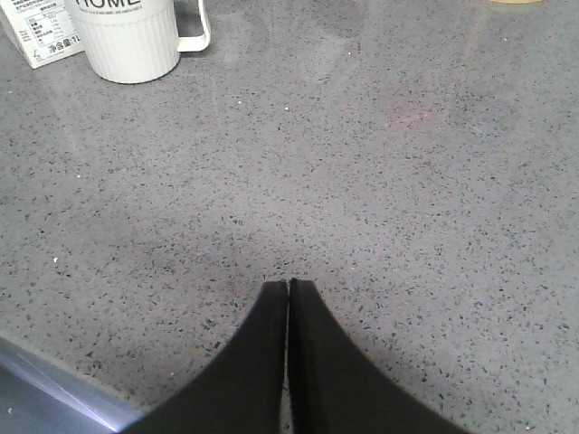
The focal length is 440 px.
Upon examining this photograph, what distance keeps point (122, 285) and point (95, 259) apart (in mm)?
26

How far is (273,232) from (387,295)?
8.0 centimetres

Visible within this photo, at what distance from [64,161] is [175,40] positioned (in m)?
0.139

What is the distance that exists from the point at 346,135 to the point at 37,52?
0.885 feet

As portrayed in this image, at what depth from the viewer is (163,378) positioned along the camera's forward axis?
227 mm

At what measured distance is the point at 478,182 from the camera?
0.316 meters

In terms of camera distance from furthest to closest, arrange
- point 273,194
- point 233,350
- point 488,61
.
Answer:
point 488,61 → point 273,194 → point 233,350

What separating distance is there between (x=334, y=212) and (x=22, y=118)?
0.819 ft

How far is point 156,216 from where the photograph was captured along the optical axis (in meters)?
0.290

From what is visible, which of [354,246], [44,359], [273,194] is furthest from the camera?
[273,194]

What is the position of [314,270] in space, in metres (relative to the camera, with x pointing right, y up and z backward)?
(0.017, -0.039, -0.268)

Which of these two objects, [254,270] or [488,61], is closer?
[254,270]

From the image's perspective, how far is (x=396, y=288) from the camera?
0.261m

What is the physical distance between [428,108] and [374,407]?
0.336 metres

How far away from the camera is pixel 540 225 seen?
29.4 centimetres

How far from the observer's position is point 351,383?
0.227 ft

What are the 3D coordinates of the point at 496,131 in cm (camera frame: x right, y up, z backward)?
(16.3, 5.8, -34.9)

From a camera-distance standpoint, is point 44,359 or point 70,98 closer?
point 44,359

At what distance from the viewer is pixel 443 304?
25.6cm

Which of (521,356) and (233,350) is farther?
(521,356)

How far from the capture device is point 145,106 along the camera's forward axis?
356mm

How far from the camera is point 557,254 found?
0.919ft

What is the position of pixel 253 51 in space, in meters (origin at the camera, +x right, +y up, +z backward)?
(-0.030, 0.141, -0.405)
